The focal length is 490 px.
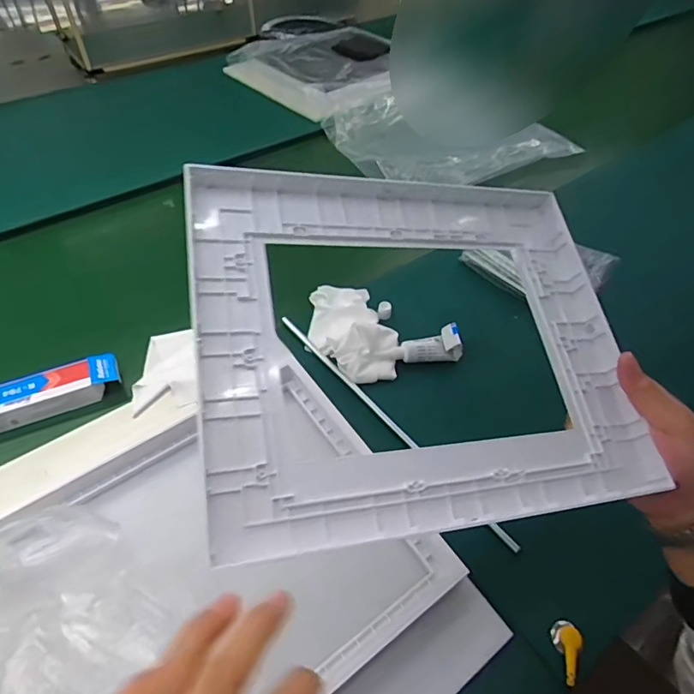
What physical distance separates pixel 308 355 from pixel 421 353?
0.426 feet

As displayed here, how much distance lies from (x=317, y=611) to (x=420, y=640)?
9.0cm

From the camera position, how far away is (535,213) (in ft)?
1.382

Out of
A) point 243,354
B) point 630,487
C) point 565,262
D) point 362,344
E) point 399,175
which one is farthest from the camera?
point 399,175

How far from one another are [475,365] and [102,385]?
0.420 meters

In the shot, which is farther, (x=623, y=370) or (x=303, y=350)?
(x=303, y=350)

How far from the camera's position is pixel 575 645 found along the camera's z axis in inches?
15.10

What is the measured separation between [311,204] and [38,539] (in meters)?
0.332

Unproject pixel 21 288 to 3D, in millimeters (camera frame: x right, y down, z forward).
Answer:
(-520, -94, 777)

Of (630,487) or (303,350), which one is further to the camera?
(303,350)

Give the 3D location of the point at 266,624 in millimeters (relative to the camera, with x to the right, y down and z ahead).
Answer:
(-34, 117, 205)

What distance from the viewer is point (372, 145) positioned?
90.2 cm

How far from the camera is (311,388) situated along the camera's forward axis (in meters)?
0.509

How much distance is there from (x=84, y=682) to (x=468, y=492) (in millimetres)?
249

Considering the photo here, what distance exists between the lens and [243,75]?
1.046 m

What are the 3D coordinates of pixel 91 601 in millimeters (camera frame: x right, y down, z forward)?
(-199, 198, 378)

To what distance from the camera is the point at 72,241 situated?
77.4cm

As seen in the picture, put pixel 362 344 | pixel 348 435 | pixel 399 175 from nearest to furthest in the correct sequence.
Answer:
pixel 348 435 → pixel 362 344 → pixel 399 175

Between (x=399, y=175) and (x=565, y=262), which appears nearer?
(x=565, y=262)

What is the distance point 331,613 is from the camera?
0.414m

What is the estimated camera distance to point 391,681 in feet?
1.322

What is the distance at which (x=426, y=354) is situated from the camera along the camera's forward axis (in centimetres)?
55.4

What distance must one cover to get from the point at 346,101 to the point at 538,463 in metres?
0.834
